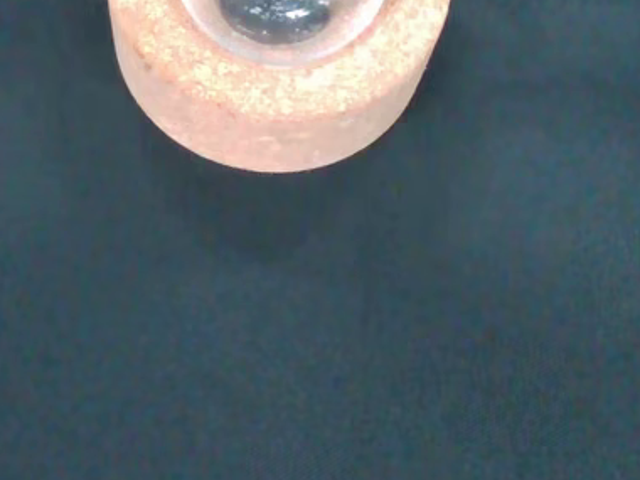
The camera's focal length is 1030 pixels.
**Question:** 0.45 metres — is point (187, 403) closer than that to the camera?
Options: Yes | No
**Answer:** Yes

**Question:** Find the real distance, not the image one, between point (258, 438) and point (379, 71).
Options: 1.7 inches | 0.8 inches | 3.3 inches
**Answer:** 3.3 inches

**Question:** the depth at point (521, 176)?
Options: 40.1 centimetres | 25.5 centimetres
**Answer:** 25.5 centimetres

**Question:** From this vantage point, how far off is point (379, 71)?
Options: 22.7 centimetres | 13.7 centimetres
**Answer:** 22.7 centimetres

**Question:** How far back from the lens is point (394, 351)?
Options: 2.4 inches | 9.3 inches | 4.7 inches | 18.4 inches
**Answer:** 9.3 inches

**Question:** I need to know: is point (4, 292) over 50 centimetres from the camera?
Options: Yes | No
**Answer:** No

